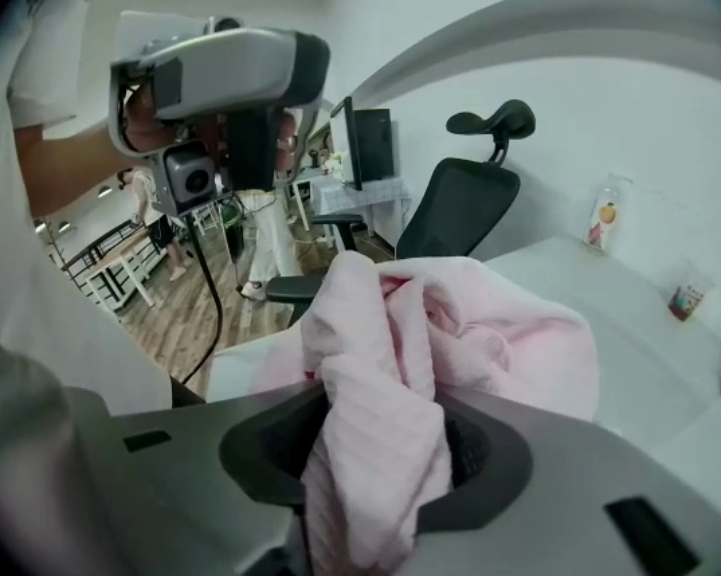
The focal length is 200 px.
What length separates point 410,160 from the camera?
120.0 centimetres

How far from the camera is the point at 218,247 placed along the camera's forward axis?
2.92 metres

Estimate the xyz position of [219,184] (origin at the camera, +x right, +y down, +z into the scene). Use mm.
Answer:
(-116, -83, 137)

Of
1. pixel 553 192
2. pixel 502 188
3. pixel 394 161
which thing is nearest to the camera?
pixel 502 188

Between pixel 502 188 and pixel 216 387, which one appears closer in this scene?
pixel 216 387

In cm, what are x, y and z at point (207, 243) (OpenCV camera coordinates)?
(-281.4, -79.1, 323.0)

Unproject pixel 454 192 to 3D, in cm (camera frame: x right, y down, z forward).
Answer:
(32.8, -33.9, 62.9)

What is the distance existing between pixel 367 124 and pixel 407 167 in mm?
400

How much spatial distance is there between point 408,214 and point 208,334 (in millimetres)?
1899

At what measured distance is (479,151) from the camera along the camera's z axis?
2.279ft

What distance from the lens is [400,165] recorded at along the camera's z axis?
1321mm

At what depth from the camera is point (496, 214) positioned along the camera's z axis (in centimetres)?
41.0

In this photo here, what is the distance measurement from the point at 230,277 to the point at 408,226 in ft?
6.94

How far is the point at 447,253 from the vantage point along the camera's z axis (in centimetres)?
59.2

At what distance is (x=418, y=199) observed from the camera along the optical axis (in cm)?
128.7

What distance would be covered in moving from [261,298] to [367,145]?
4.893 feet

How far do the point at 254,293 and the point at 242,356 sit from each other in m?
1.58

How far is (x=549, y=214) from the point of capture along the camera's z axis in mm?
516

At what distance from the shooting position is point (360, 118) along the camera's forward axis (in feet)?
3.57

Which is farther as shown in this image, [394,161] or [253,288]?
[253,288]

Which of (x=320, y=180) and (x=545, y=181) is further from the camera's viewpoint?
(x=320, y=180)

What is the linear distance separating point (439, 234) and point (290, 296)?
0.53 m

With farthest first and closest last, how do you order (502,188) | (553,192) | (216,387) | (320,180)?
(320,180)
(553,192)
(502,188)
(216,387)
